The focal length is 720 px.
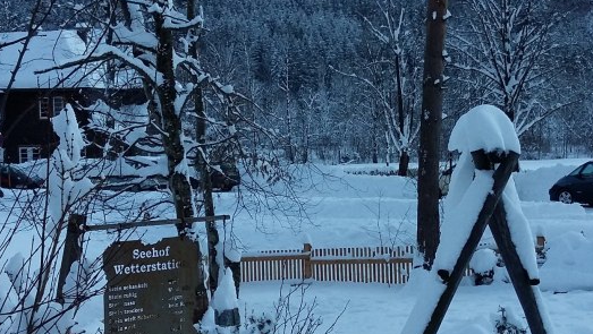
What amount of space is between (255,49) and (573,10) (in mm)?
45601

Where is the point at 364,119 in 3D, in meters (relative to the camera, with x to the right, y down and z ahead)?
(4.90, -3.43, 52.10)

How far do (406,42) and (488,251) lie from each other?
22.7 meters

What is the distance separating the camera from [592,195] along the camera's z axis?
23.6 m

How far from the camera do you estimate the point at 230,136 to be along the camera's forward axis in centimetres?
771

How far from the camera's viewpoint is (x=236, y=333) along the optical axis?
6310 millimetres

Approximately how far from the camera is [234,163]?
868 cm

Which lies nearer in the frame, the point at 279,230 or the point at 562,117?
the point at 279,230

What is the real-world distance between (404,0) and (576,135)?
31380 mm

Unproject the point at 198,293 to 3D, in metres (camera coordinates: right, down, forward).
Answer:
(-0.97, 1.26, 7.22)

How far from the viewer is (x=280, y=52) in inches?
2771

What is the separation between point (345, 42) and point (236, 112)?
6928 centimetres

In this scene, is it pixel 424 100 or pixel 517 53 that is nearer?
pixel 424 100

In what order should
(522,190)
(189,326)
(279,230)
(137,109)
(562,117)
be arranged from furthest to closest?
(562,117) > (522,190) > (279,230) > (137,109) > (189,326)

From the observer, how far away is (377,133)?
50.8 m

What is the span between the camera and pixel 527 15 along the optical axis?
940 inches

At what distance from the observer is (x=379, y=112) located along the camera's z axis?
4235cm

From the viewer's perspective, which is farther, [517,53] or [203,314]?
[517,53]

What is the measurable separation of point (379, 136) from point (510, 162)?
47038mm

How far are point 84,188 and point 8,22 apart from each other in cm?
137

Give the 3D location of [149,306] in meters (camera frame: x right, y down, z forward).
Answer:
(-1.05, 0.99, 5.20)

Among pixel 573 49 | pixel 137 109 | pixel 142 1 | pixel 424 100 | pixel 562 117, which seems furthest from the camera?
pixel 562 117

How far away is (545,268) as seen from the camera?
12875 millimetres
